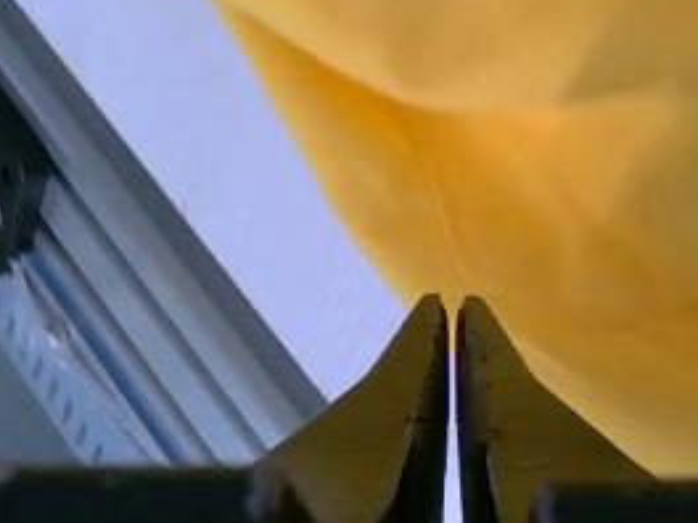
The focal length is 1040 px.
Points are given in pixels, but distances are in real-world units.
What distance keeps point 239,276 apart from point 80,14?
9.5cm

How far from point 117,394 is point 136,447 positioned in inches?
0.80

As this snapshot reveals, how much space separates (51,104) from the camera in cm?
34.5

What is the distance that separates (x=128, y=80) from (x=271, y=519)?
29.1 centimetres

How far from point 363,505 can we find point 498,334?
0.152 ft

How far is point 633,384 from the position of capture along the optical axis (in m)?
0.18

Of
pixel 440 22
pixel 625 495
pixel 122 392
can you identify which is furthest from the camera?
pixel 122 392

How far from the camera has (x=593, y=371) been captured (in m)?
0.18

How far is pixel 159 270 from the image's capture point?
1.082 ft

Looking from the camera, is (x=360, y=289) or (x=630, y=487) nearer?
(x=630, y=487)

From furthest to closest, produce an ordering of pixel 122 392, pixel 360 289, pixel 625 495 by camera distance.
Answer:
1. pixel 122 392
2. pixel 360 289
3. pixel 625 495

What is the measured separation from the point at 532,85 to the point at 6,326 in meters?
0.32

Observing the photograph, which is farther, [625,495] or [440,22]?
[440,22]

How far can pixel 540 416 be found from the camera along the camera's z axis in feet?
0.30

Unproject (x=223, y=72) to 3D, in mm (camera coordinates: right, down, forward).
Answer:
(-33, -51, 275)

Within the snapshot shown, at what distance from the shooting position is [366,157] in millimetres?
215

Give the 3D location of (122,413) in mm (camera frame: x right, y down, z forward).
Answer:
(-79, 53, 380)

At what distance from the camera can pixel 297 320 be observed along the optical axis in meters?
0.29

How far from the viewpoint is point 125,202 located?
1.095 feet

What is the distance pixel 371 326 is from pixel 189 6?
0.322 feet

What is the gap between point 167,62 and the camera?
0.29 m

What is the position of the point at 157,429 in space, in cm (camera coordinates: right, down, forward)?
(-6.4, 5.6, 36.3)
